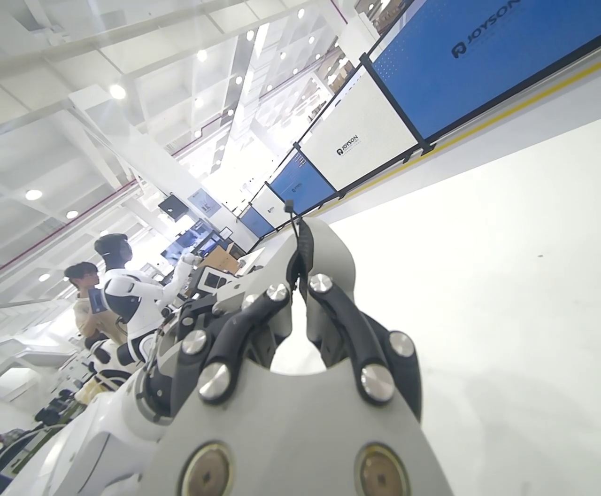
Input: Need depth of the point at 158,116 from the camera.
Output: roughly 4.5 m
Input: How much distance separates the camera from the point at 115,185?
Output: roughly 5.0 m
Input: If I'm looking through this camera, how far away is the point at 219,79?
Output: roughly 5.0 m
